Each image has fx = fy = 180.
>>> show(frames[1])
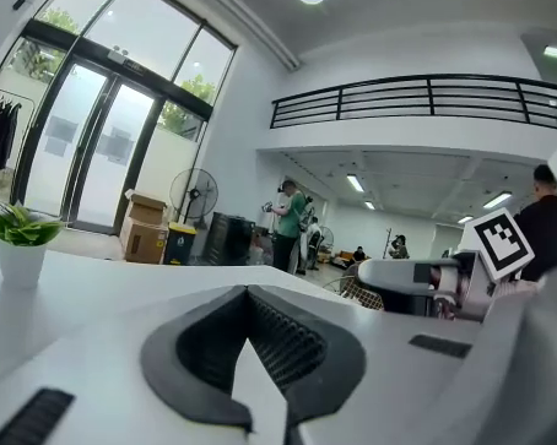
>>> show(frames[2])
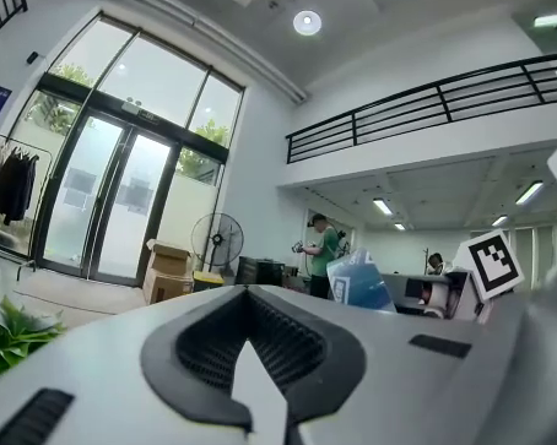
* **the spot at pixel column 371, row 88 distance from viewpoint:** 279 centimeters
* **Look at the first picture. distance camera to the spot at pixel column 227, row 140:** 303 centimeters
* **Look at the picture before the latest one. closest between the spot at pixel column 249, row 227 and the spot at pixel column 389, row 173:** the spot at pixel column 249, row 227
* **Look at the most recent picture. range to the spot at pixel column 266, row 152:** 356 centimeters
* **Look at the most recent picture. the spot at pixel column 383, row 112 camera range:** 262 centimeters
